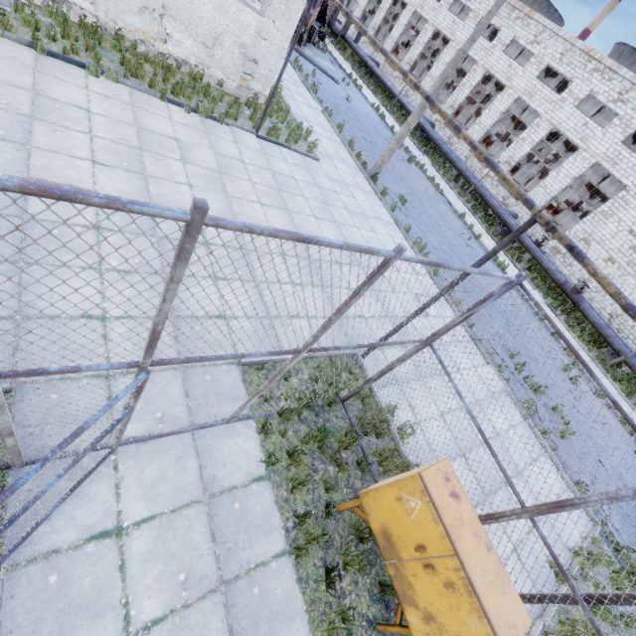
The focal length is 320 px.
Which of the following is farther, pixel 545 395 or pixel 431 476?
pixel 545 395

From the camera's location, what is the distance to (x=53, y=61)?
8.00 meters

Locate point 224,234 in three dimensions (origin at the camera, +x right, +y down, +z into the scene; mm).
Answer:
(-2253, -2015, 7629)

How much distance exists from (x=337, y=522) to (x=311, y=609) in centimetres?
113

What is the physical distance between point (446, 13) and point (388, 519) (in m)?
44.8

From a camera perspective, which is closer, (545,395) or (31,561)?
(31,561)

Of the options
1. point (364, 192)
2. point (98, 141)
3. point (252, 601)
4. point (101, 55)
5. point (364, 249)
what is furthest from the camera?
point (364, 192)

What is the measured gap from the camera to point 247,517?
450 centimetres

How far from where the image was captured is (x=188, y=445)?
462 cm

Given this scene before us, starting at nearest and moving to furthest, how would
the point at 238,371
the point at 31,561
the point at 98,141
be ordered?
the point at 31,561, the point at 238,371, the point at 98,141

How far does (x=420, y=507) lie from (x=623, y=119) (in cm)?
3113

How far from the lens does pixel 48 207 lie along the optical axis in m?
1.25

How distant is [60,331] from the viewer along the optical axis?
4.59 m

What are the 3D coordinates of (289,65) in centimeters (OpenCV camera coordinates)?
(-180, -1612, 2027)

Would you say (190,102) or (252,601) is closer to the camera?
(252,601)

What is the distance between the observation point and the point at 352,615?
421cm

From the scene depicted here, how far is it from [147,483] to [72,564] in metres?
0.97

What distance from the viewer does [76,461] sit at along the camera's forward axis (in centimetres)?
265

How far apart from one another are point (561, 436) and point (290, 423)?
10358 millimetres

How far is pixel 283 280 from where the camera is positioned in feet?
25.8

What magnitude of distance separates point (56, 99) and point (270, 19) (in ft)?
26.5

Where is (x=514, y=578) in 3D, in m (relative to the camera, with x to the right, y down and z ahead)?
(3.92, 5.21, 6.35)

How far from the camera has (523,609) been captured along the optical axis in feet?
11.6
